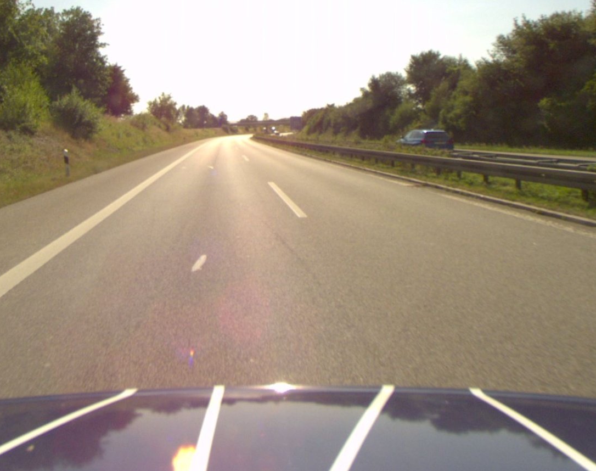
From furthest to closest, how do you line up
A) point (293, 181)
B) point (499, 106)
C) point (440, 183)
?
point (499, 106) > point (293, 181) > point (440, 183)

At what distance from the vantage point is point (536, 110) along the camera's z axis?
3982cm

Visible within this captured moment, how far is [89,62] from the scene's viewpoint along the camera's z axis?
44040 millimetres

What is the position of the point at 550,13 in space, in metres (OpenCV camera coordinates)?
(18.31, -16.49, 37.81)

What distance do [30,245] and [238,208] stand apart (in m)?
4.40

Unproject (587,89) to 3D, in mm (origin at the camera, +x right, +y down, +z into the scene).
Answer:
(17149, -9081, 32256)

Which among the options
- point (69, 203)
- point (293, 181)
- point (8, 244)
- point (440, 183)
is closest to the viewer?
point (8, 244)

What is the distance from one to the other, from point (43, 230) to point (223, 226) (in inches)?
121

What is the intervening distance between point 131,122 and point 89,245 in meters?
53.8

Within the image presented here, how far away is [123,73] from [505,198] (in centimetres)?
5799

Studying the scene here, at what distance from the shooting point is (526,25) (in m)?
37.5

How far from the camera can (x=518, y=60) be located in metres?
38.7

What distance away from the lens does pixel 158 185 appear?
578 inches

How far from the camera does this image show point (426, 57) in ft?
208

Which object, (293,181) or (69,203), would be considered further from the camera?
(293,181)

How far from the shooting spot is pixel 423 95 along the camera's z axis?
6193 centimetres

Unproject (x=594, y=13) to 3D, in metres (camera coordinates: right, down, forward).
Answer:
(18.93, -14.55, 33.77)

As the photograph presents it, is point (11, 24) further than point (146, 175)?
Yes

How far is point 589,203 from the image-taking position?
9.82 m

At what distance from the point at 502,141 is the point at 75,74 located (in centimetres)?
3791

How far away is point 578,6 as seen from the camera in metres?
37.7

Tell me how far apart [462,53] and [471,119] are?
72.8ft

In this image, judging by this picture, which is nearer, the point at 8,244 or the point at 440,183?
the point at 8,244
